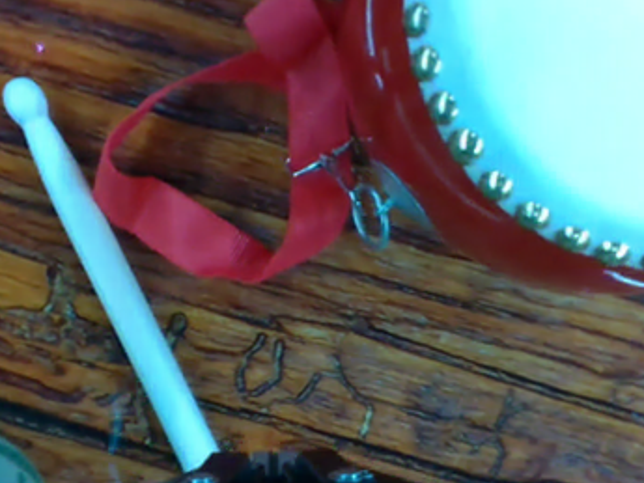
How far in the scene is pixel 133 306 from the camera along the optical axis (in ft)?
1.051

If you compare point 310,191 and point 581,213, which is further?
point 310,191

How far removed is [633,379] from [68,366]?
0.759ft

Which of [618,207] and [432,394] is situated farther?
[432,394]

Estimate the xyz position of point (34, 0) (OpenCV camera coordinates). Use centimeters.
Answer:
(-11.1, -9.3, 32.4)

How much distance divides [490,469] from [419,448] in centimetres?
3.1

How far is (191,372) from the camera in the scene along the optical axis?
1.092ft

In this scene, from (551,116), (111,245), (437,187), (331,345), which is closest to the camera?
(551,116)

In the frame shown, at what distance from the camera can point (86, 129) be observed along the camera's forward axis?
0.327 meters

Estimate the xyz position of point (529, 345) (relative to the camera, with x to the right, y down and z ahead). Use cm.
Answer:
(8.5, 4.3, 35.2)

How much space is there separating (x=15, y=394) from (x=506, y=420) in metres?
0.197

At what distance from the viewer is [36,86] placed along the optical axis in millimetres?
315

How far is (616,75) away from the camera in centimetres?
23.3

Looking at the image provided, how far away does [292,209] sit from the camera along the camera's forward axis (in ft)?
1.083

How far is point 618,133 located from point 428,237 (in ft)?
0.395

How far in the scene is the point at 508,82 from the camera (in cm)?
23.1

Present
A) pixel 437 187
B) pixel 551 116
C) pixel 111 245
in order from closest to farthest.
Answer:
pixel 551 116 < pixel 437 187 < pixel 111 245

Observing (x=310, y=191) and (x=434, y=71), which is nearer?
(x=434, y=71)

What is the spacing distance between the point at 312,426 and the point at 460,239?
0.353ft

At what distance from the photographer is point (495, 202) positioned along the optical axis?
0.244m

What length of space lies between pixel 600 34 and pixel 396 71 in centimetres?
5.6

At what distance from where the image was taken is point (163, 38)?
33.1 centimetres

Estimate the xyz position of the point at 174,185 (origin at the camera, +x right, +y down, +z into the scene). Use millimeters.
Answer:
(-58, -22, 332)
